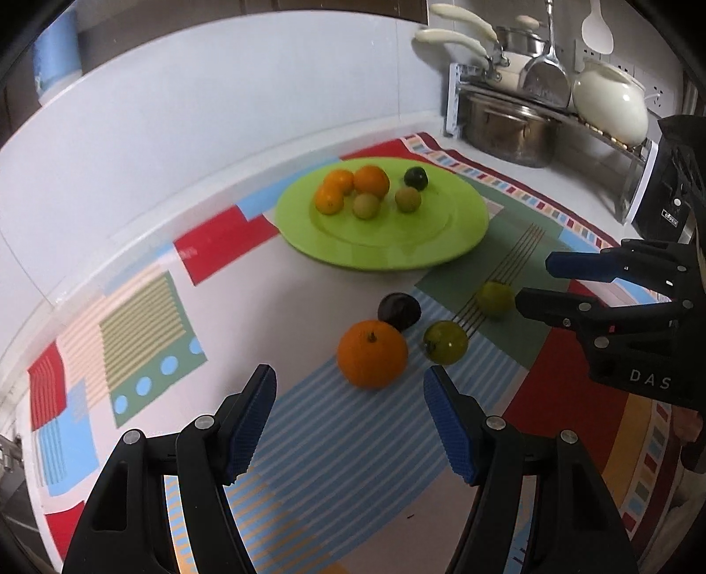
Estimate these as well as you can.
Judging by eye, the large round orange at pixel column 372, row 353 is 13.9cm from the camera.
Out of point column 387, row 199 and point column 282, row 326, the one further from the camera is point column 387, row 199.
In the comparison between the round lime-green plastic plate at pixel column 459, row 230 and point column 421, row 141, the closer to the camera is the round lime-green plastic plate at pixel column 459, row 230.
Point column 368, row 179 lies at roughly 25.9cm from the camera.
The Euclidean distance from point column 448, row 382 to the large round orange at pixel column 372, row 353 measures 4.9cm.
Of point column 448, row 382 and point column 324, row 182, the camera is closer to point column 448, row 382.
The camera depth at point column 464, row 152 is 40.5cm.
